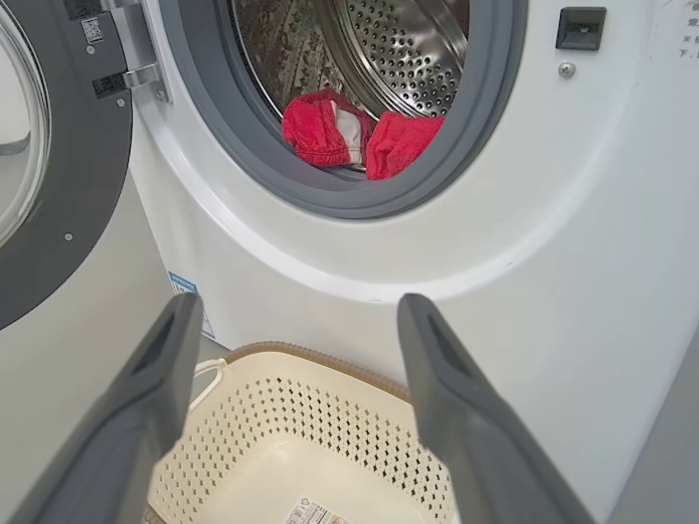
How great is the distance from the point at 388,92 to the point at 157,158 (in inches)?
12.13

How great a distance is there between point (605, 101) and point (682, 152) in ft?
0.15

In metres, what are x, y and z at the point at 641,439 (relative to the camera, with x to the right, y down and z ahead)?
(0.199, 0.121, 0.368)

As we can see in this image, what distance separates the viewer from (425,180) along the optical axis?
0.37m

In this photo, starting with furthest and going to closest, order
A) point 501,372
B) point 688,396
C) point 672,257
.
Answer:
point 688,396 → point 501,372 → point 672,257

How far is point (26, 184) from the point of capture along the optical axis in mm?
425

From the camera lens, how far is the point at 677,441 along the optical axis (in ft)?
1.89

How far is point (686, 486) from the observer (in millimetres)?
537

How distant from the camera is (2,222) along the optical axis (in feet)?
1.40

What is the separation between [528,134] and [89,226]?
428 mm

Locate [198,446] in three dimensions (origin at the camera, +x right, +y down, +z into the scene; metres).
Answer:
(-0.156, 0.192, 0.505)

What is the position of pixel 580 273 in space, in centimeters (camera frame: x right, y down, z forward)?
(14.3, 0.7, 32.5)

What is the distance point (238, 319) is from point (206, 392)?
5.54 inches

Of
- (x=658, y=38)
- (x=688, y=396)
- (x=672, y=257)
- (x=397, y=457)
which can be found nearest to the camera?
(x=658, y=38)

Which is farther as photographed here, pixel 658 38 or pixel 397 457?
pixel 397 457

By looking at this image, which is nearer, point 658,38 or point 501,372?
point 658,38

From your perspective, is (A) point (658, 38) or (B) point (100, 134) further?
(B) point (100, 134)

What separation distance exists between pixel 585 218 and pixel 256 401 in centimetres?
40.2

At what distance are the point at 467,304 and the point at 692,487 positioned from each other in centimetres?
34.6

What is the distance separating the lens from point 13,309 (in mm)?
472

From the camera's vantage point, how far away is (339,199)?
1.427ft

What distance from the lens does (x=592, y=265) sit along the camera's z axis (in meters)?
0.32

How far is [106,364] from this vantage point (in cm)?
69.1
